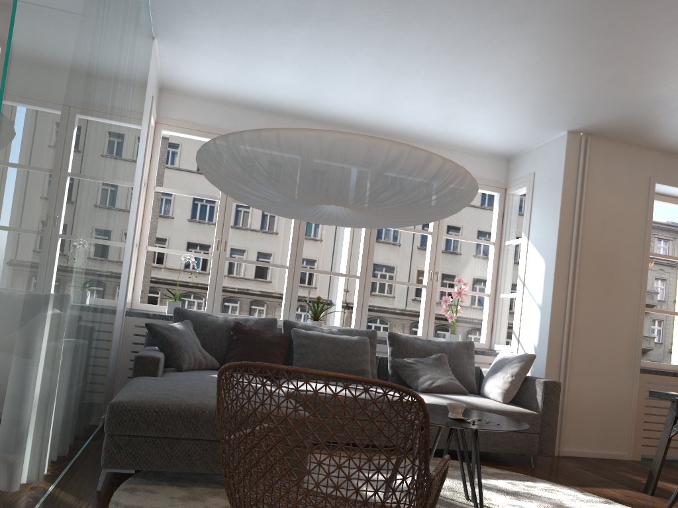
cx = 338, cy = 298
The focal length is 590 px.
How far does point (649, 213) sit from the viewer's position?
207 inches

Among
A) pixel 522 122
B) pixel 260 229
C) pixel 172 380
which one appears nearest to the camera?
pixel 172 380

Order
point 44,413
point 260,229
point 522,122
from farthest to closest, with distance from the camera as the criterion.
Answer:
point 260,229
point 522,122
point 44,413

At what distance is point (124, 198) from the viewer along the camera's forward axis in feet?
12.3

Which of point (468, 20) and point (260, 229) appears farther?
point (260, 229)

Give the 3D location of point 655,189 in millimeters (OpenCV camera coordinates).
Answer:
(2963, -1016, 5476)

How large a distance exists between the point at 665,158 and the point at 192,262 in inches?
171

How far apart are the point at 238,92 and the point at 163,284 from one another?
190 feet

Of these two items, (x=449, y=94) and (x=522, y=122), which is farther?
(x=522, y=122)

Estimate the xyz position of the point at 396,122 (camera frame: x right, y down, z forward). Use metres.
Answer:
(0.52, -1.60, 5.33)

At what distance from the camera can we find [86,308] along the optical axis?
2880 mm

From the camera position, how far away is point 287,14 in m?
3.70

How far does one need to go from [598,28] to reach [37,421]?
360 centimetres

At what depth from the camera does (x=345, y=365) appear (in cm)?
460

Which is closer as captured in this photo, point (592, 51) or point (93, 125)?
point (93, 125)

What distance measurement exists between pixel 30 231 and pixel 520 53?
131 inches

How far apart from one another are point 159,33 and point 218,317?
212 cm

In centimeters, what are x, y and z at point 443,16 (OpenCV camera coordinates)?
(63, -170, 353)

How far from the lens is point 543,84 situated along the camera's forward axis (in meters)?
4.26

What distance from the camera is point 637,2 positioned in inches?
125

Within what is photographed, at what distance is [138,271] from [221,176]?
2.52 meters

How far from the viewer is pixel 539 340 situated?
16.8 ft

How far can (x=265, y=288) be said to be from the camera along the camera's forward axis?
59.7m
